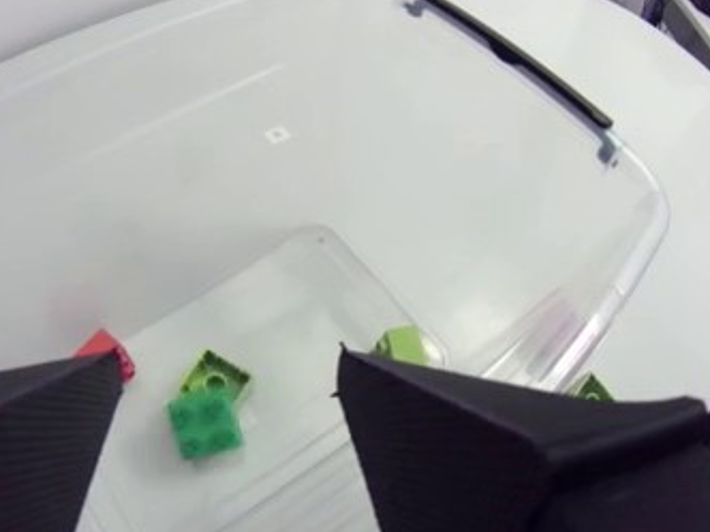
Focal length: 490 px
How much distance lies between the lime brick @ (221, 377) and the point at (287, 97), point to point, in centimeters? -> 15 cm
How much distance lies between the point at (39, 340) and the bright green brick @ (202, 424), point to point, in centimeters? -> 10 cm
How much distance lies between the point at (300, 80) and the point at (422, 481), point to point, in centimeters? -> 20 cm
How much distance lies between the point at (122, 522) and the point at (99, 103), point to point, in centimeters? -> 22 cm
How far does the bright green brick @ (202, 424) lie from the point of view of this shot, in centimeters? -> 24 cm
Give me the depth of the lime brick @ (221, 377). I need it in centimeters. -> 25 cm
